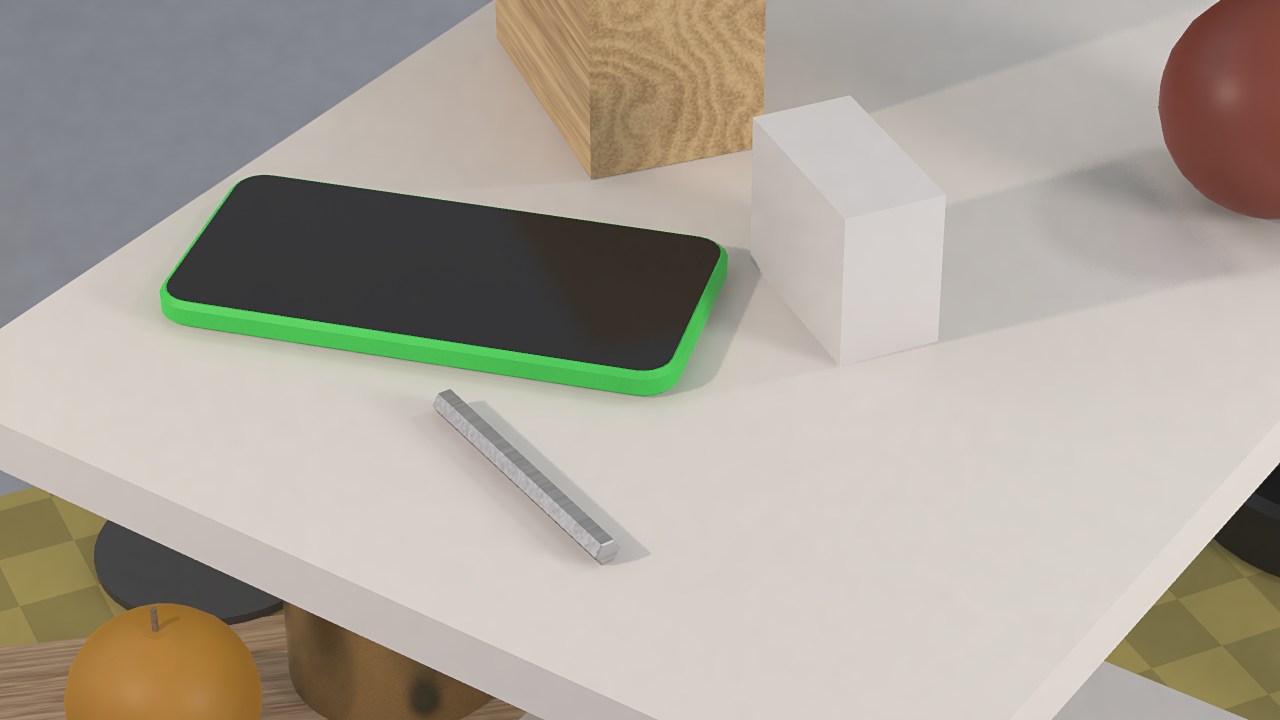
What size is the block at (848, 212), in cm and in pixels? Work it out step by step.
True span ≈ 7.7 cm
Opposite edges: (848, 96), (848, 363)
Span in the image = 363 - 96 = 267 px
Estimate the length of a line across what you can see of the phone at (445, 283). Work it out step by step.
True span ≈ 14.9 cm
Opposite edges: (189, 247), (705, 321)
Span in the image = √((705 - 189)² + (321 - 247)²) = 521 px
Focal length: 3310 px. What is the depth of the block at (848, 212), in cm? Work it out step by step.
Depth = focal length · true span / span in the image = 3310 · 7.7 / 267 = 95.5 cm
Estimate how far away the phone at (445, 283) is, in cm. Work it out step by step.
Depth = focal length · true span / span in the image = 3310 · 14.9 / 521 = 94.7 cm
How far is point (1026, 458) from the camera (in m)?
0.859
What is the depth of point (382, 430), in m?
0.871
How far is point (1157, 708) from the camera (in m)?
1.241
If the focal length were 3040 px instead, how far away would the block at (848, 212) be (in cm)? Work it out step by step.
Depth = focal length · true span / span in the image = 3040 · 7.7 / 267 = 87.7 cm
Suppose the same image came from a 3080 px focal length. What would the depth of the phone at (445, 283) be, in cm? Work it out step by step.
Depth = focal length · true span / span in the image = 3080 · 14.9 / 521 = 88.1 cm
